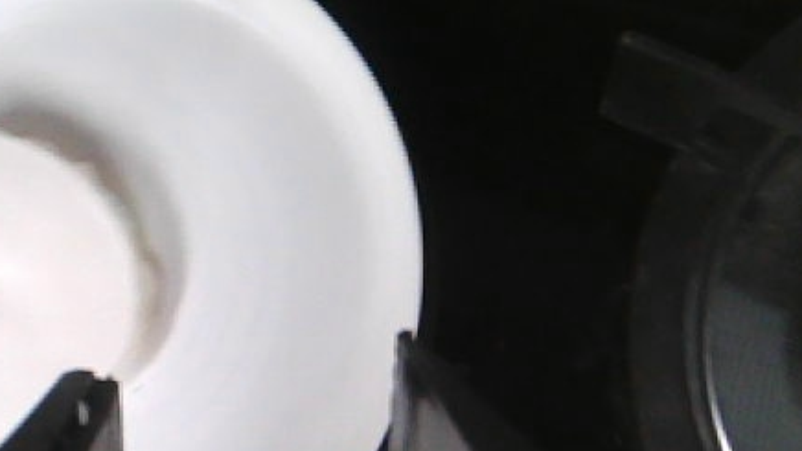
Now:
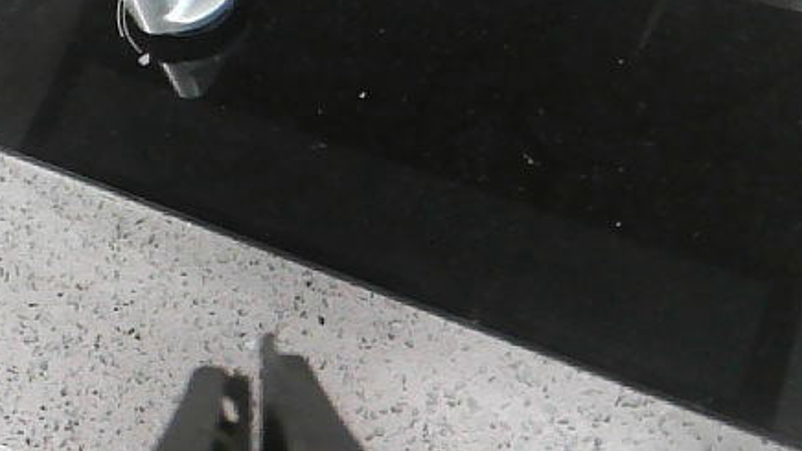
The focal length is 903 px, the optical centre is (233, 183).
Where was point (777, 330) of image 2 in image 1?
out of view
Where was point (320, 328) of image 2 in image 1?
out of view
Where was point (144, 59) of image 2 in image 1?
out of view
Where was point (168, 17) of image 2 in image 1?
out of view
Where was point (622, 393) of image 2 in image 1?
out of view
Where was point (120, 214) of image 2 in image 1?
out of view
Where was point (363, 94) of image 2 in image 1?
out of view
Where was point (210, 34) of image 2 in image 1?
out of view
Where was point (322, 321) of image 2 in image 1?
out of view
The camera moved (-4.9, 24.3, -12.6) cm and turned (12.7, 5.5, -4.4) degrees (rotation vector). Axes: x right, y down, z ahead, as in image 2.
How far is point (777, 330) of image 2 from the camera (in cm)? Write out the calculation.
Match in image 1: out of view, so can't triangulate
Estimated depth ≈ 24.2 cm
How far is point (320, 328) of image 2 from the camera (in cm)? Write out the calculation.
Match in image 1: out of view, so can't triangulate
Estimated depth ≈ 27.0 cm
